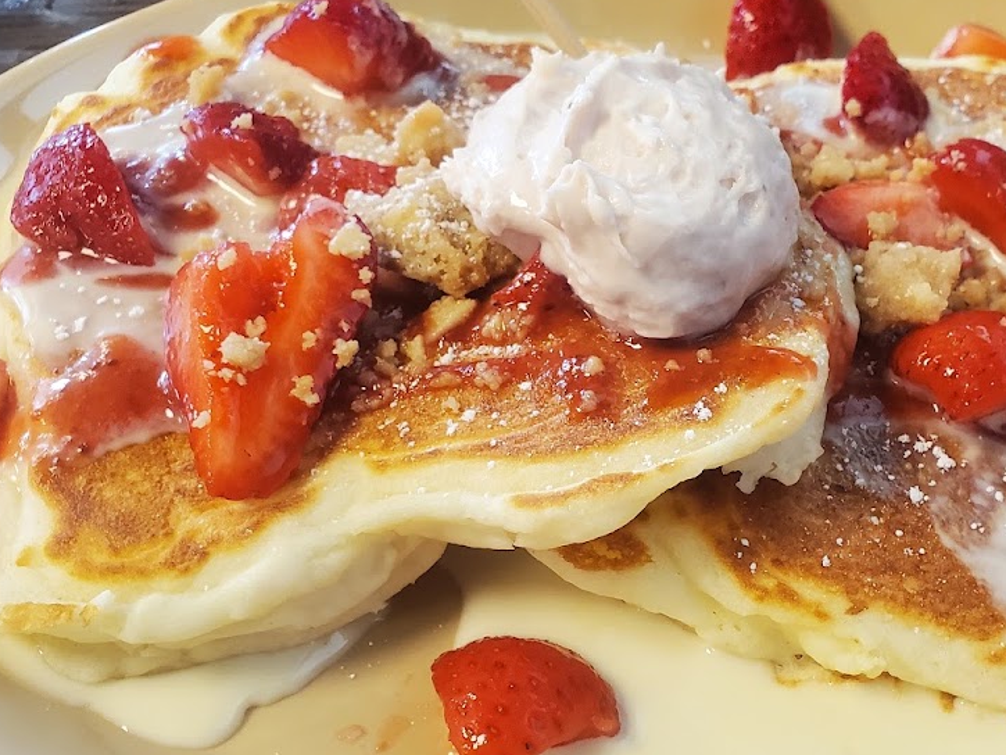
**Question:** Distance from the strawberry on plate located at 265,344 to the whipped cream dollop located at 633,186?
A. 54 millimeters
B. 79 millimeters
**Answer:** A

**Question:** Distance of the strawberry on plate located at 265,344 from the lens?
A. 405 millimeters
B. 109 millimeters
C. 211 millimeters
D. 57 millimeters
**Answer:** C

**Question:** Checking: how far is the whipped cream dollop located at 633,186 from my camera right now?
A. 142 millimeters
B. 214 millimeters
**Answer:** B

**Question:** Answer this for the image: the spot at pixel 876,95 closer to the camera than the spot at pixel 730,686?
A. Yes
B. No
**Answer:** B

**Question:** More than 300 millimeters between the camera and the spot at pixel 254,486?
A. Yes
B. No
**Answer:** B

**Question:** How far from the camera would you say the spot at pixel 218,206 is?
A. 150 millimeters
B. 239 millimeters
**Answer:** B

